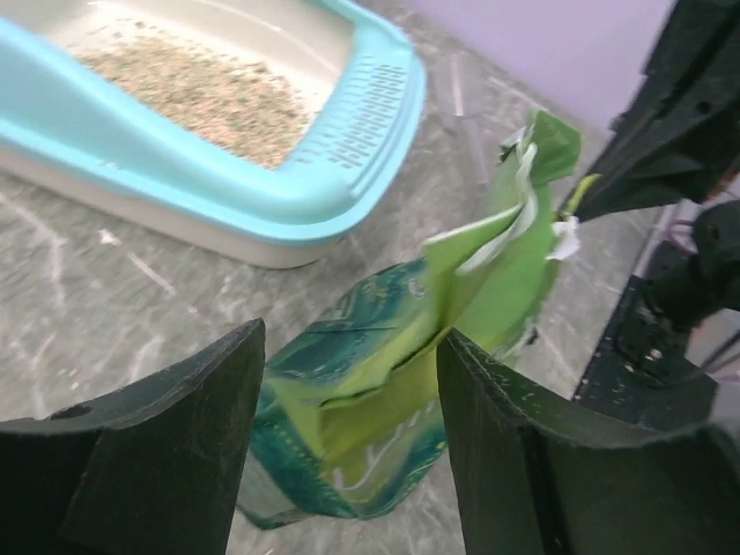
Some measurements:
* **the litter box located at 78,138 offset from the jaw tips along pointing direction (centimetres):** 19.8
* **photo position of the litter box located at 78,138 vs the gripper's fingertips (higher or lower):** higher
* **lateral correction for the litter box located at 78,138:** left
